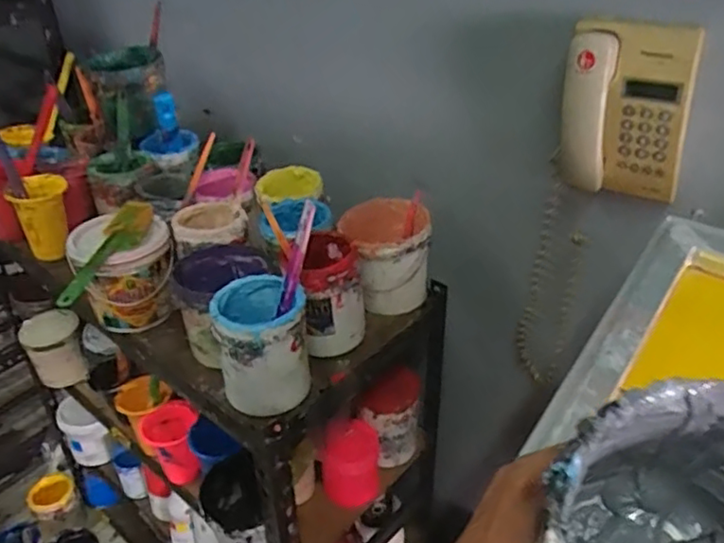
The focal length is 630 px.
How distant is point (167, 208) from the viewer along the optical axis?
0.959 m

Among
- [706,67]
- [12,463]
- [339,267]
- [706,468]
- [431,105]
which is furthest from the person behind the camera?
[12,463]

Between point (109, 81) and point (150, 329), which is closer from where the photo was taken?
point (150, 329)

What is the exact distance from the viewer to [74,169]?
3.578 ft

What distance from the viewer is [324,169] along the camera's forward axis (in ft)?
4.024

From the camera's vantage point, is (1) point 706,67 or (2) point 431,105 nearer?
(1) point 706,67

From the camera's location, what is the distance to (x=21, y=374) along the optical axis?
1.952 metres

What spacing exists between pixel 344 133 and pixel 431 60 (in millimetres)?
207

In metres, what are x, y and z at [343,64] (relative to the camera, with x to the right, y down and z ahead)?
(-0.034, -0.377, 1.155)

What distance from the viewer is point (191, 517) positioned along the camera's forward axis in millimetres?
1168

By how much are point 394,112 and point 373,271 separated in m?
0.486

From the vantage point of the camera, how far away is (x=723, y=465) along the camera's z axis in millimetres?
281

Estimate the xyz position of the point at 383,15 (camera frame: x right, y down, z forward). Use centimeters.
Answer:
(3.6, -42.3, 104.8)

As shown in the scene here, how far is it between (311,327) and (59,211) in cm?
48.8

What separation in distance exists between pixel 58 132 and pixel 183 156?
31.2 cm

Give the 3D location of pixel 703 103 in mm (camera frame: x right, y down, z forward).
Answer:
(346, -170, 636)

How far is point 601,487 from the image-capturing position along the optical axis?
1.063ft

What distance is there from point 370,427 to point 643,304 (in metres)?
0.535

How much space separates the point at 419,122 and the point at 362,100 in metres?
0.119

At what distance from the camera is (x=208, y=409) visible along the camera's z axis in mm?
797

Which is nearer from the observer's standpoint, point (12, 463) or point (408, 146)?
point (408, 146)

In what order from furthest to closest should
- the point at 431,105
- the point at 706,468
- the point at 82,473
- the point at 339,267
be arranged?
1. the point at 82,473
2. the point at 431,105
3. the point at 339,267
4. the point at 706,468

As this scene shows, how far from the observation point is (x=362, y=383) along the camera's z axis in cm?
81.5
